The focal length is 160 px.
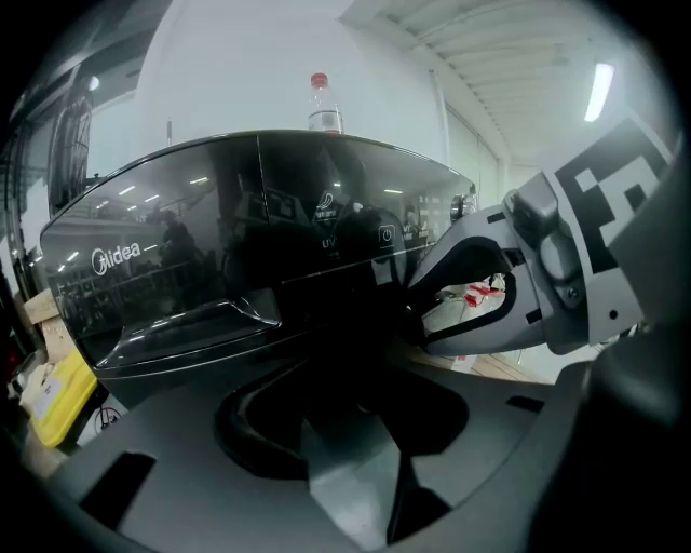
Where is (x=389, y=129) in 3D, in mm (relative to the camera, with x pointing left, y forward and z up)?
(-322, 899, 1053)

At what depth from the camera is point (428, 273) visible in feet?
0.451

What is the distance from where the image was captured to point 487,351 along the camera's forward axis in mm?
84

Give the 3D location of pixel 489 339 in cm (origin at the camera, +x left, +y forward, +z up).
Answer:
(-9.6, 8.3, -4.2)

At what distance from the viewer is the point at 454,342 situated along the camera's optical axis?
103mm

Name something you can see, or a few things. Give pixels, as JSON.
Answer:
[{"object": "plastic bottle", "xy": [321, 102]}, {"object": "glossy control panel", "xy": [323, 233]}]

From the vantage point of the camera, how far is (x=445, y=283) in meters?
0.142

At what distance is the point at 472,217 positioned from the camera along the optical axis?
11.0 cm

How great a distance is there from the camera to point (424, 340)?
12.7 cm

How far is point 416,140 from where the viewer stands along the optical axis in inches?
41.38

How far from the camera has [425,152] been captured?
3.766 feet
